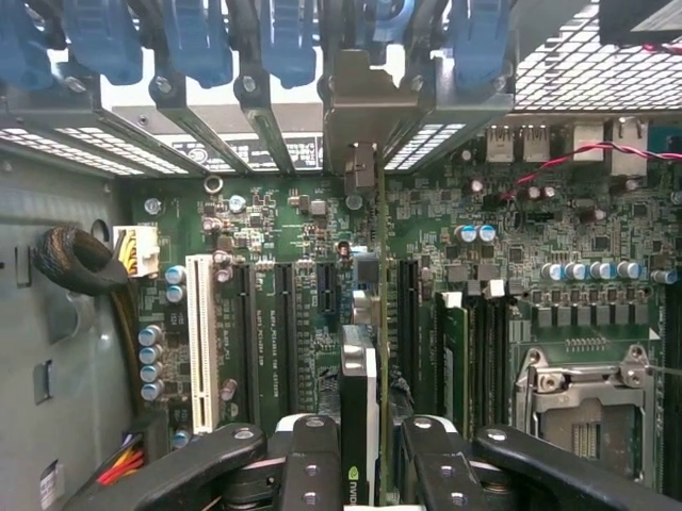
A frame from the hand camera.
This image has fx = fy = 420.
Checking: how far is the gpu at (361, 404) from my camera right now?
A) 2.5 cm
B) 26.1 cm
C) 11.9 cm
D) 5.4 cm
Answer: C
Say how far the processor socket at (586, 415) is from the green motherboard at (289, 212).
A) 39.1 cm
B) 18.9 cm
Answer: B
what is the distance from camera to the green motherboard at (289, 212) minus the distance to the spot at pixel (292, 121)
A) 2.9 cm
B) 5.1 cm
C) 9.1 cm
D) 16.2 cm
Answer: C
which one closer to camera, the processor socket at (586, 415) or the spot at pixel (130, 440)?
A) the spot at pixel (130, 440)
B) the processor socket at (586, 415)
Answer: A
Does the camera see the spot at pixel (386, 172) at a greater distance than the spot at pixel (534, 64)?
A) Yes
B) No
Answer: A
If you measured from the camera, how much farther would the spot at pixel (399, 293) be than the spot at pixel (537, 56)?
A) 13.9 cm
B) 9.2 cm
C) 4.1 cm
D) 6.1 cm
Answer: B
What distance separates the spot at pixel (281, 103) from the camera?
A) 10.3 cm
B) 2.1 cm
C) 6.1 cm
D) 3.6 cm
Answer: A
